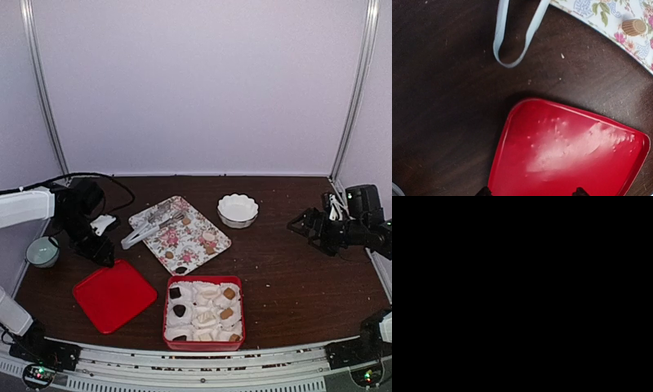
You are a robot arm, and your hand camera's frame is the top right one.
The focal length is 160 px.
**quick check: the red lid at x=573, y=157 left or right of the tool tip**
right

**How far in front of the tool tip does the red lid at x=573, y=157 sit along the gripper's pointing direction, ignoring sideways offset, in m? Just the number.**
0.066

